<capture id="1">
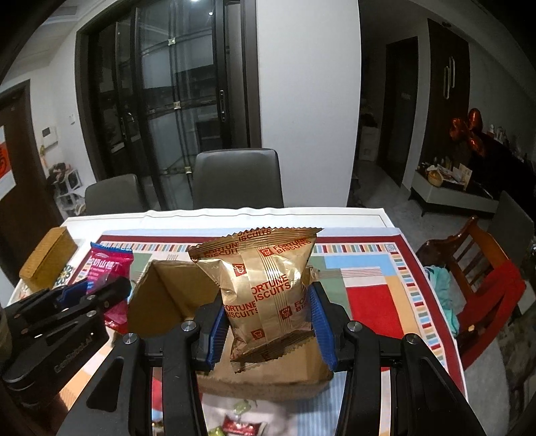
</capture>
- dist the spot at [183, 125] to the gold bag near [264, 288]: 1.506 m
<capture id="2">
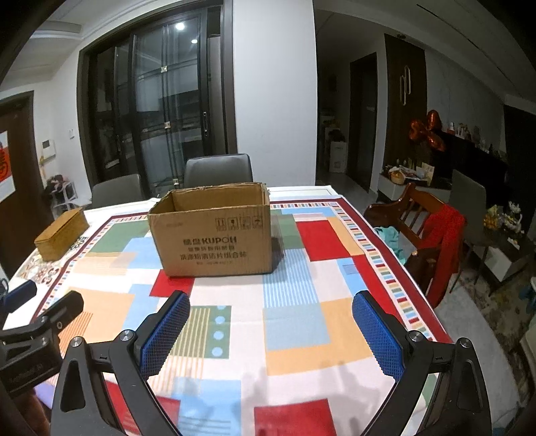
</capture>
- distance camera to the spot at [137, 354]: 0.055 m
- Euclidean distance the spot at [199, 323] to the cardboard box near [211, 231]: 0.166 m
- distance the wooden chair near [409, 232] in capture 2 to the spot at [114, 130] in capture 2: 2.339 m
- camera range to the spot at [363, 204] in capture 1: 2.010 m
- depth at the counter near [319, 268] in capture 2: 0.433 m
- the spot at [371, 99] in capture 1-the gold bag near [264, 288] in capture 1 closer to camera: the gold bag near [264, 288] in capture 1
